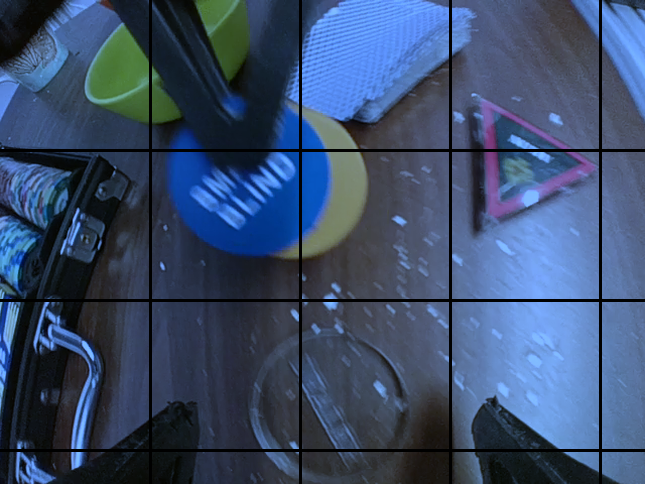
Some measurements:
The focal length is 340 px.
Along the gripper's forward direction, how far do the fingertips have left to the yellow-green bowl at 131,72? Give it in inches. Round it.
Roughly 6 inches ahead of the tips.
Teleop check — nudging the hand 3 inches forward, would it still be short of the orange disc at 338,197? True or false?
false
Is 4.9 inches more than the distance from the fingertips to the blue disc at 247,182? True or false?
true
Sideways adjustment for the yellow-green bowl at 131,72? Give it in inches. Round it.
My estimate is 5 inches to the left.
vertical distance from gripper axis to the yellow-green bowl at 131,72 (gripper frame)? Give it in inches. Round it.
About 5 inches up.
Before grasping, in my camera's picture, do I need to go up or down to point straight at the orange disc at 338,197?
Shift up.
